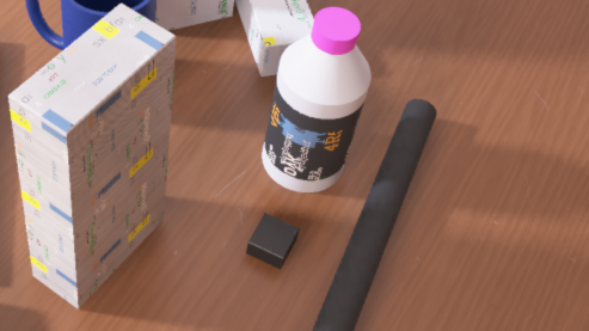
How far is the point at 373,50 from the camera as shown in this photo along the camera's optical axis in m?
0.799

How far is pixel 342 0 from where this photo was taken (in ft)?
2.724

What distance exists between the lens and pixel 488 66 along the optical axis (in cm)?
80.7

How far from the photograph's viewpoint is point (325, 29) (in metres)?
0.602

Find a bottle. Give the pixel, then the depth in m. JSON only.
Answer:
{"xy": [317, 104], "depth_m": 0.623}

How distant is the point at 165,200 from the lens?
2.232ft

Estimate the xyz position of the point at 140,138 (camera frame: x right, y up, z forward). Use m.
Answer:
(-0.091, 0.016, 0.556)

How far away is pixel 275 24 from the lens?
2.463ft

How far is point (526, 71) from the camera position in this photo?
81.0cm

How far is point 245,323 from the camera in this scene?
632 mm
